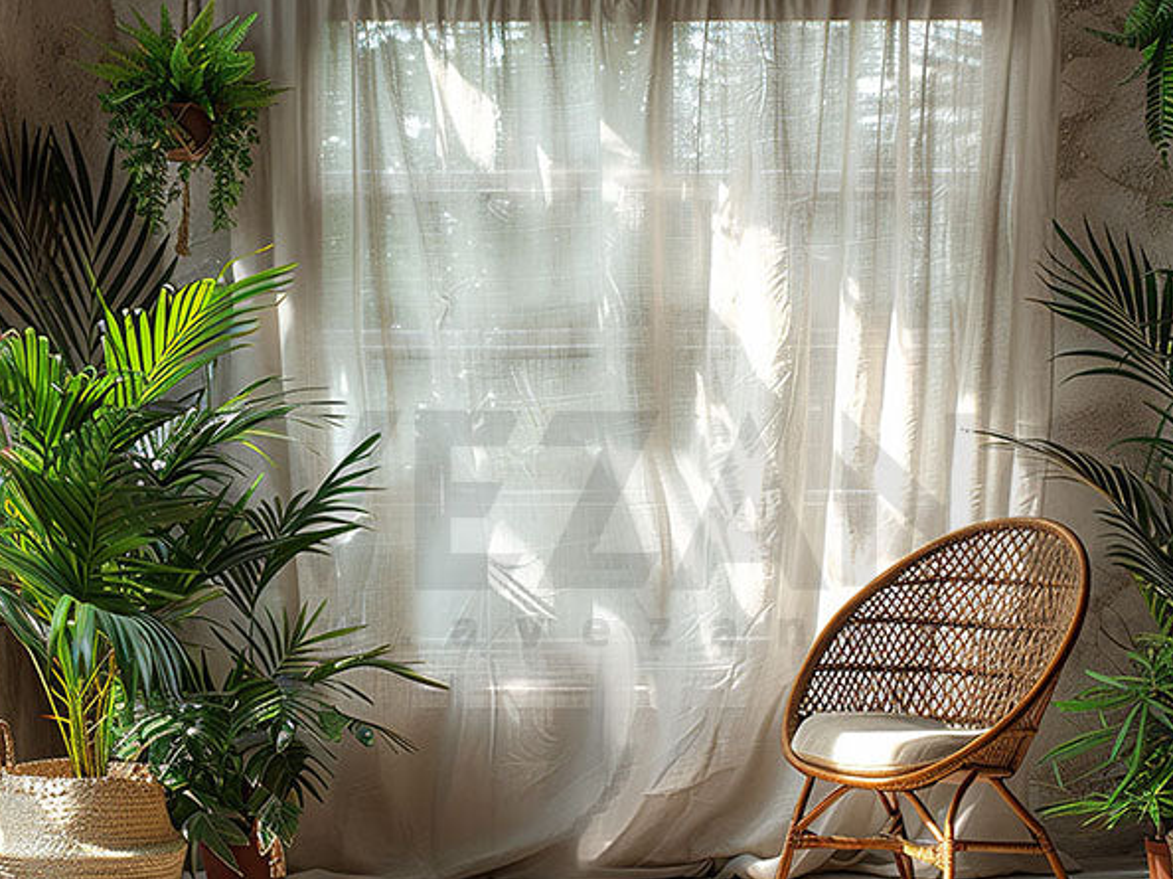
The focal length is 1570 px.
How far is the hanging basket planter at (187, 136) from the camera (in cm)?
391.4
